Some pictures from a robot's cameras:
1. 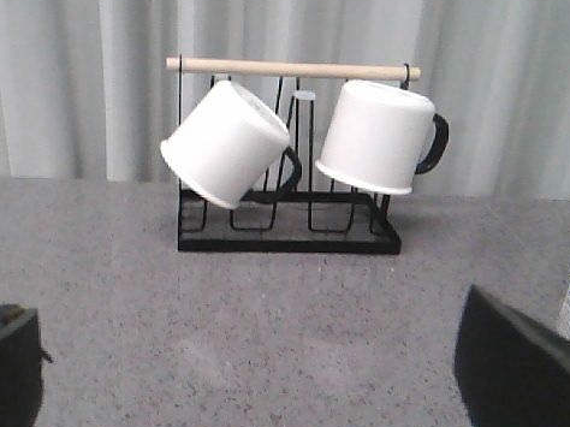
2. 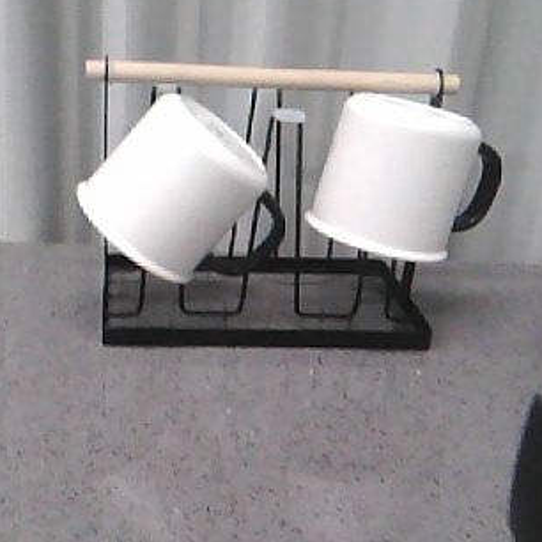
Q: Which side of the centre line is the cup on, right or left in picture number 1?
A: right
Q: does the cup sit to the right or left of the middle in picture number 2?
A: right
